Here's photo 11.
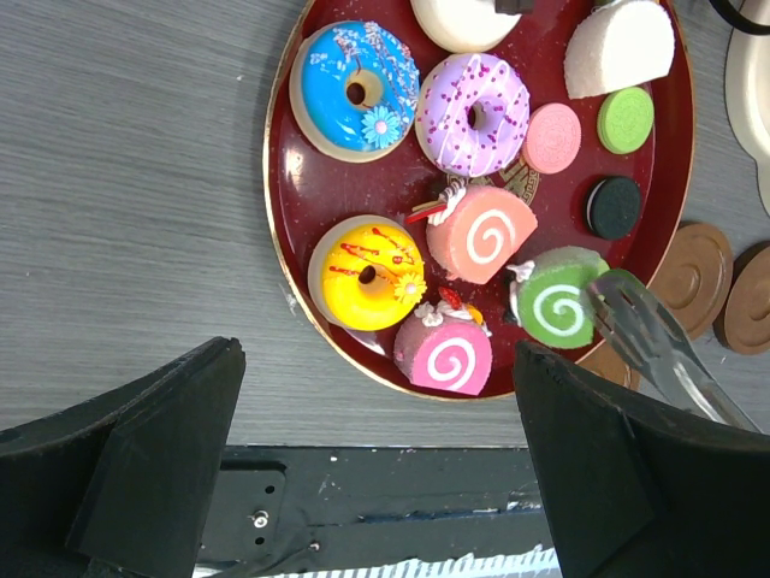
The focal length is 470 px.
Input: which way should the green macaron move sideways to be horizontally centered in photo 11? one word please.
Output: left
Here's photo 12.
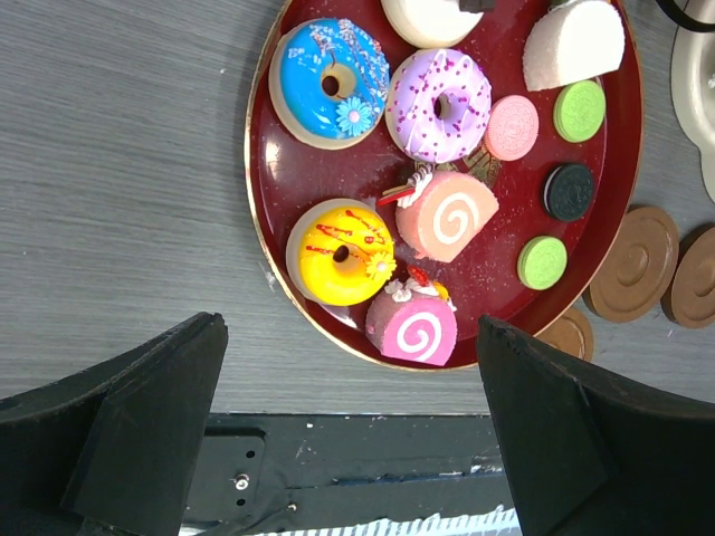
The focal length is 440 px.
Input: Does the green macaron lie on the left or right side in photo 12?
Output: right
